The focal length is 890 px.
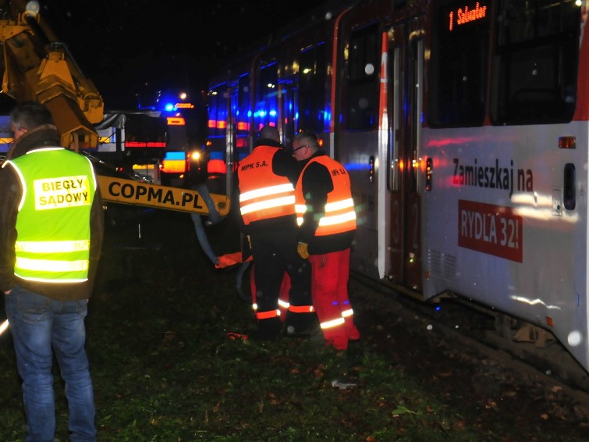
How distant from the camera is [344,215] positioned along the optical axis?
774cm

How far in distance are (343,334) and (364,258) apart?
264 cm

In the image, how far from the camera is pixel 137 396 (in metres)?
6.89

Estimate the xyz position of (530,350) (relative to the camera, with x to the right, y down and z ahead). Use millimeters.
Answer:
(1971, 1077, 7419)

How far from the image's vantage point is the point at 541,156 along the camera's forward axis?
248 inches

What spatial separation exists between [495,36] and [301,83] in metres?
5.79

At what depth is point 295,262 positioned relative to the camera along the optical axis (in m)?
8.22

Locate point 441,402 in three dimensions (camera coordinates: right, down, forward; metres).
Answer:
(1.11, 1.37, 6.73)

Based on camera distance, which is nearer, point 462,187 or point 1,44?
point 462,187

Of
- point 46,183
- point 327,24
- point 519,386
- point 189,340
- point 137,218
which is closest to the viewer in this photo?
point 46,183

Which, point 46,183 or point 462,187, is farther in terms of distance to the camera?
point 462,187

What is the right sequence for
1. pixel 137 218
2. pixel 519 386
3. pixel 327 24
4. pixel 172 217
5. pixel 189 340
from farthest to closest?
pixel 172 217 → pixel 137 218 → pixel 327 24 → pixel 189 340 → pixel 519 386

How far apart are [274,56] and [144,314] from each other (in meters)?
5.87

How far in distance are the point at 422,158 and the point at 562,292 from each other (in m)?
2.72

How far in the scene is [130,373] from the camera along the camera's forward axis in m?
7.52

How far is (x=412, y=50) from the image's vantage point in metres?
8.89

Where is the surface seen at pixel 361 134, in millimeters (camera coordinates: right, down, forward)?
(773, -993, 10249)

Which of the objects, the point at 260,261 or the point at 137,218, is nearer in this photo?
the point at 260,261

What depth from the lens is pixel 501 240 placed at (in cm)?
695

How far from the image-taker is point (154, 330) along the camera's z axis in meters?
9.21

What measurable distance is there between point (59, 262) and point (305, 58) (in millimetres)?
7815

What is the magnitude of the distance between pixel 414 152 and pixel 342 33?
9.10 feet

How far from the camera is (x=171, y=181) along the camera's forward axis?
2776 cm
